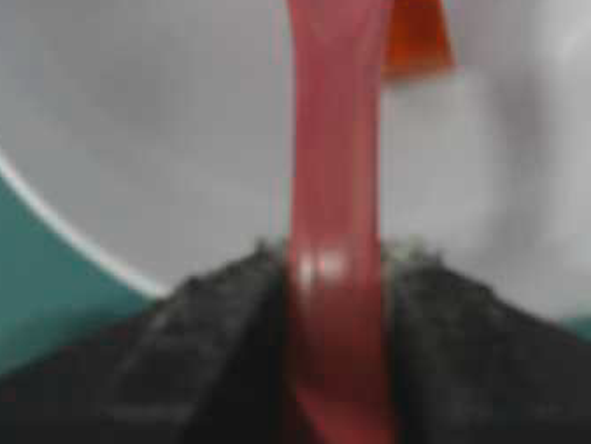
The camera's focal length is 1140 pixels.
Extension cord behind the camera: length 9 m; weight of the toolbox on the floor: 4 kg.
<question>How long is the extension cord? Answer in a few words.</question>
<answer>9 m</answer>
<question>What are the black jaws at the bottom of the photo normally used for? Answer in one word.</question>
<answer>Gripping</answer>
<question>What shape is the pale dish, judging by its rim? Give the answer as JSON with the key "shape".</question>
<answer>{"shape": "round"}</answer>
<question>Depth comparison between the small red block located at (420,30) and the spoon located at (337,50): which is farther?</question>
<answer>The more distant is the small red block.</answer>
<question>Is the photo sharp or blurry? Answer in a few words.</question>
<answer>Blurry and low in detail</answer>
